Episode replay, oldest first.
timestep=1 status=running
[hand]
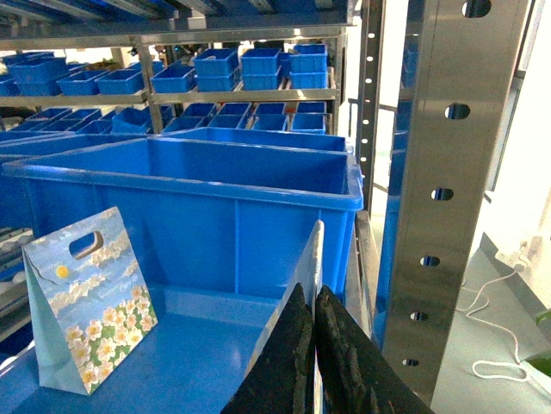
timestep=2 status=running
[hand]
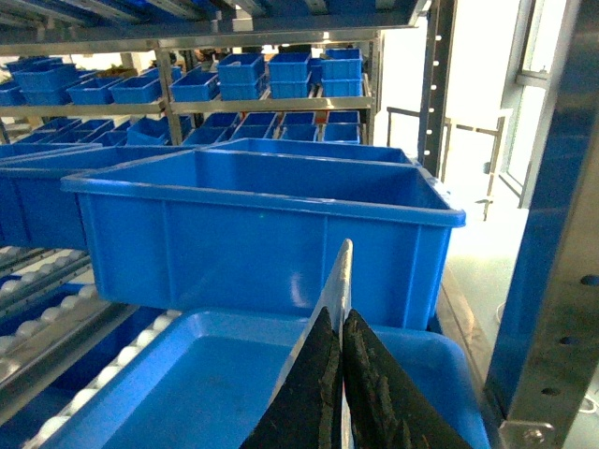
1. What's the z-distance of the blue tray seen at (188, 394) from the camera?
0.373 m
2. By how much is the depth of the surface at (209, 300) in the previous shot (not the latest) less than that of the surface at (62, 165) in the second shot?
0.438 m
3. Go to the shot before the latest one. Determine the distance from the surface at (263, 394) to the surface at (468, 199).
0.192 m
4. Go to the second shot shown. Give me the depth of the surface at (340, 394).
0.079 m
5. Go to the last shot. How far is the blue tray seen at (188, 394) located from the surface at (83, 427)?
0.096 m
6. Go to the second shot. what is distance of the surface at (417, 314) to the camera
0.438 m
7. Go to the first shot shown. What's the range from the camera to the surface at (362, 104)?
0.812 m
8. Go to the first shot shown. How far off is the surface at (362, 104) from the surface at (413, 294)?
0.653 m
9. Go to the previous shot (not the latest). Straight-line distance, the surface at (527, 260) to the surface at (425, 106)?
1.737 m
